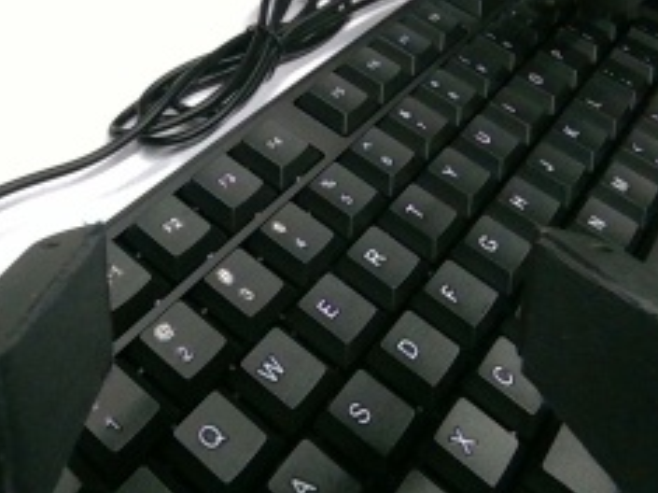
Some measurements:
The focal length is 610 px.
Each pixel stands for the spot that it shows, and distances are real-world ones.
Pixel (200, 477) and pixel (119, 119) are 0.12 m apart.
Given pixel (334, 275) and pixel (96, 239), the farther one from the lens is pixel (334, 275).
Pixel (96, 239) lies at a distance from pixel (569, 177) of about 0.14 m.
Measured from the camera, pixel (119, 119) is 0.18 m away.
